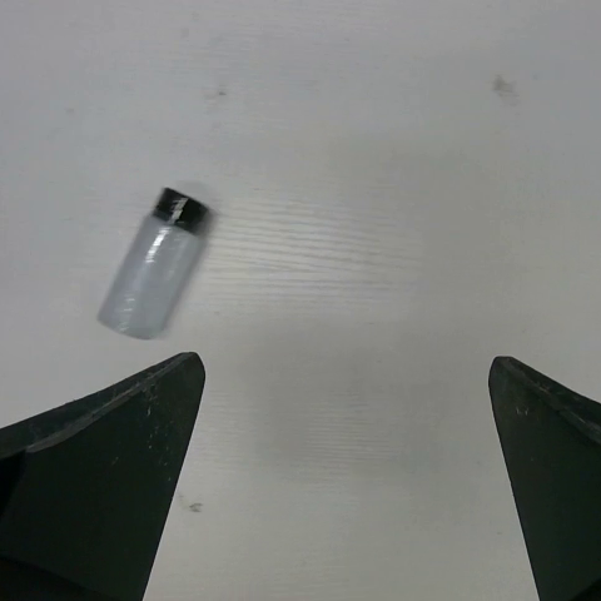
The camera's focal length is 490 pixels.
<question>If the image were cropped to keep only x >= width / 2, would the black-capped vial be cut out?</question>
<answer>Yes.</answer>
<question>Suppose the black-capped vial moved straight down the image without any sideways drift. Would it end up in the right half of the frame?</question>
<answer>No.</answer>
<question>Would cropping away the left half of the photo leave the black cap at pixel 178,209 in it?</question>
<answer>No.</answer>
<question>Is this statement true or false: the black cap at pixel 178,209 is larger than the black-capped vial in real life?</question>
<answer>False.</answer>
